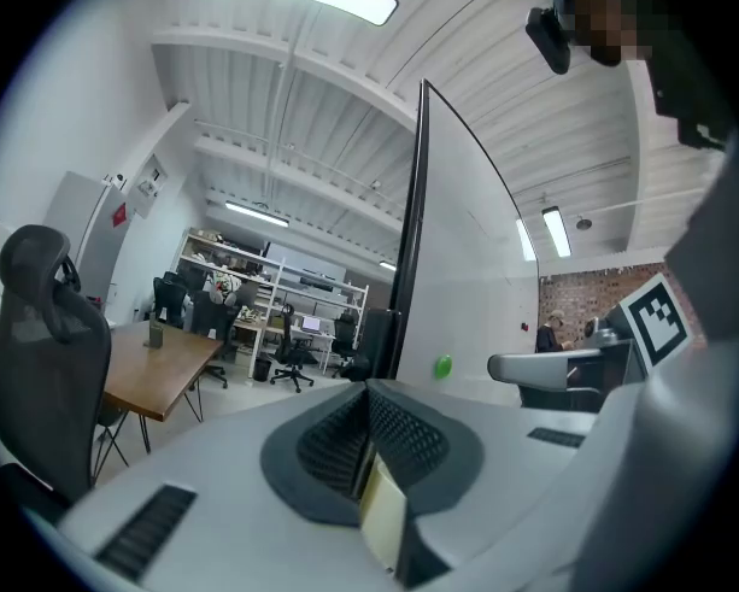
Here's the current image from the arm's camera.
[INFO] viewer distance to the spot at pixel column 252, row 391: 1.99 m
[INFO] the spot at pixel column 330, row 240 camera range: 4.44 m
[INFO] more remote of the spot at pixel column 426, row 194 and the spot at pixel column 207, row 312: The spot at pixel column 207, row 312
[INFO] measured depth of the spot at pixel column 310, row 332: 3.47 m
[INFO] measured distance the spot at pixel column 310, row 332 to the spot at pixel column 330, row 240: 2.35 m
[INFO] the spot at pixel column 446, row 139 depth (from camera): 0.29 m
